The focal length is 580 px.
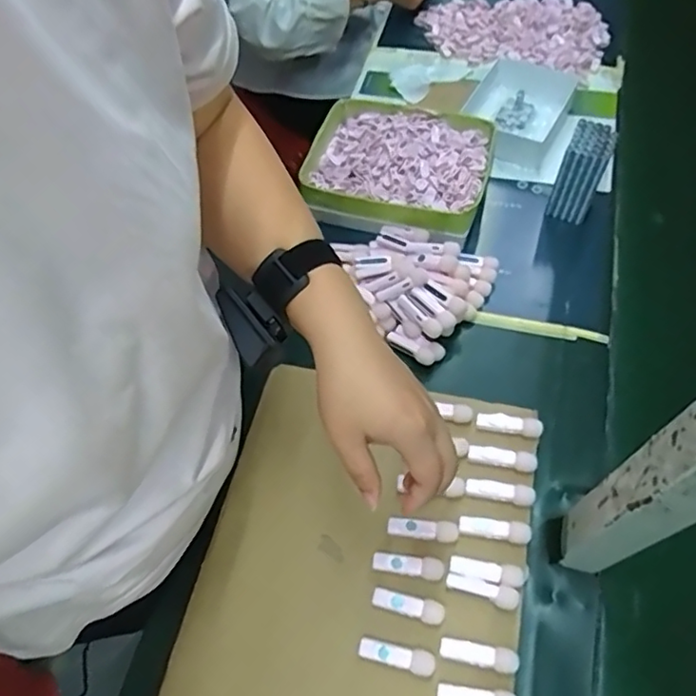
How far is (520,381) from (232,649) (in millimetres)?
411

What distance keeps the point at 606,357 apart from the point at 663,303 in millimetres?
151

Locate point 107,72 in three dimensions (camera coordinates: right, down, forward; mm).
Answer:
(-102, -117, 249)

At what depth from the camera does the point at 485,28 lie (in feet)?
3.254

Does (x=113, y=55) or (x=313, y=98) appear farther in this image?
(x=313, y=98)

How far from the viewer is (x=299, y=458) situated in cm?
61.8

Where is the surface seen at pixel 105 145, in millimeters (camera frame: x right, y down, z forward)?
(-102, -86, 246)

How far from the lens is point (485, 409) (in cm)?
61.8

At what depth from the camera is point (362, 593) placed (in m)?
0.536

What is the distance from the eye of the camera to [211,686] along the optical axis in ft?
1.685

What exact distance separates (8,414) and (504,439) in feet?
1.551

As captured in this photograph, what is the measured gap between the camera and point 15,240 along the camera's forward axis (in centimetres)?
22.2

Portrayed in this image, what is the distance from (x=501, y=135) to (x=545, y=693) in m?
0.687

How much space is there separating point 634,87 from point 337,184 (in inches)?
28.65

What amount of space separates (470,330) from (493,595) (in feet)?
1.021

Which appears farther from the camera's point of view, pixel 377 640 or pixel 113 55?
pixel 377 640

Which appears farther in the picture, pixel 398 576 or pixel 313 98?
pixel 313 98

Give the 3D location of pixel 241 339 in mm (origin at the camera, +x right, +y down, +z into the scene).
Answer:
(-78, -6, 426)

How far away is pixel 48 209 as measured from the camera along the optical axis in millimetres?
230

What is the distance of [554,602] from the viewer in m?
0.535

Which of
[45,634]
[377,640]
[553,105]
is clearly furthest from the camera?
[553,105]

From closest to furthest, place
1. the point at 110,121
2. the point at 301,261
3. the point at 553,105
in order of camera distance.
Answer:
the point at 110,121, the point at 301,261, the point at 553,105

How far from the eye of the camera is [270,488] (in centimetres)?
60.6
